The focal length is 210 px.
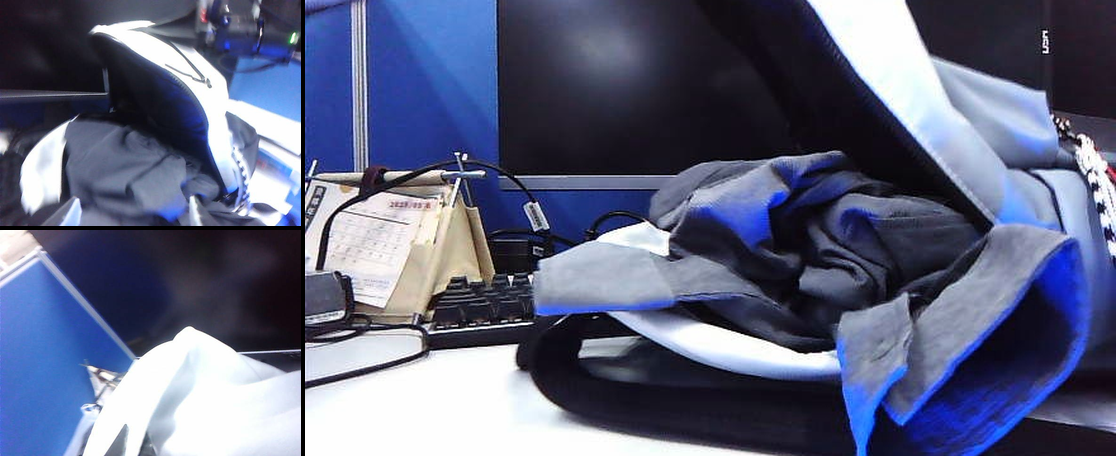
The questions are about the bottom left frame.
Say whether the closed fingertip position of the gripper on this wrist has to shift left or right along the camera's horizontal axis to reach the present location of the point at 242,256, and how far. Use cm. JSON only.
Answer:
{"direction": "right", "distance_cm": 10.7}

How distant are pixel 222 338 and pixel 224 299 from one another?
0.078 m

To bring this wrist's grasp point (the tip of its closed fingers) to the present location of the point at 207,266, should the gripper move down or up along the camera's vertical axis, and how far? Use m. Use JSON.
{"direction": "up", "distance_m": 0.131}

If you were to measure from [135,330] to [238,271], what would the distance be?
0.836 feet

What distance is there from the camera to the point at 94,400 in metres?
0.652

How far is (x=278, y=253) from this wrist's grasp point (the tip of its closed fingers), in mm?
220

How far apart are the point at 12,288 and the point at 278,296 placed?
22.24 inches

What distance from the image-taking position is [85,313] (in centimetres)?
66.5

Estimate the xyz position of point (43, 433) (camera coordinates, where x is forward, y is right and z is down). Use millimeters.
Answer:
(539, -275, 228)

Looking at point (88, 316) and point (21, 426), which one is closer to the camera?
point (21, 426)

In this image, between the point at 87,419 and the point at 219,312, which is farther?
the point at 87,419

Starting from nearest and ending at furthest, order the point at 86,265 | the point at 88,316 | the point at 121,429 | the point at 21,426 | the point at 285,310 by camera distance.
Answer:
1. the point at 121,429
2. the point at 285,310
3. the point at 86,265
4. the point at 21,426
5. the point at 88,316

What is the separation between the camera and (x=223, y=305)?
298mm

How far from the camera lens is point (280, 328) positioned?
28.0cm

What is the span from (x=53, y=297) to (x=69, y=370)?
20.6 cm

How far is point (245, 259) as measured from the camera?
0.236 m

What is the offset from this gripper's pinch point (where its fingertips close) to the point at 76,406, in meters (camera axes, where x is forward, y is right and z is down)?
(0.514, -0.209, 0.146)

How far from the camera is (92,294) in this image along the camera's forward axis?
43.9 cm

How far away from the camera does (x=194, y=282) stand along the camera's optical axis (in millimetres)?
294

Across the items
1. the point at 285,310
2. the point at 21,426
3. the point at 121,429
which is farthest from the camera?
the point at 21,426

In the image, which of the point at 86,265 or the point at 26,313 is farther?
the point at 26,313

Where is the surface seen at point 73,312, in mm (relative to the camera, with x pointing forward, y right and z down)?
(636, -236, -89)

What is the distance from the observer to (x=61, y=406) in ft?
1.903

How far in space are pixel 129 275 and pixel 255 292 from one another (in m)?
0.189

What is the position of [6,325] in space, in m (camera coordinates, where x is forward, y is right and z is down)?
(0.506, -0.346, -0.040)

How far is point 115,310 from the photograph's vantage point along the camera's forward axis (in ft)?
1.446

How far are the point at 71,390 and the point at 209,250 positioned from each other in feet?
1.712
